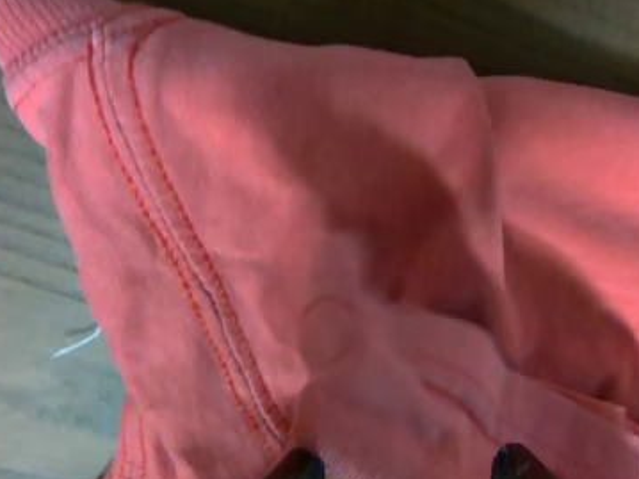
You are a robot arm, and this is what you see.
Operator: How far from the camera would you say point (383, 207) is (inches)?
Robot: around 4.8 inches
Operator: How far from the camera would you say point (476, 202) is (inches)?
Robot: around 4.9 inches
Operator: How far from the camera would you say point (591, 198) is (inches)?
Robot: around 5.4 inches
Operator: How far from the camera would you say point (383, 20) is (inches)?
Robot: around 5.4 inches
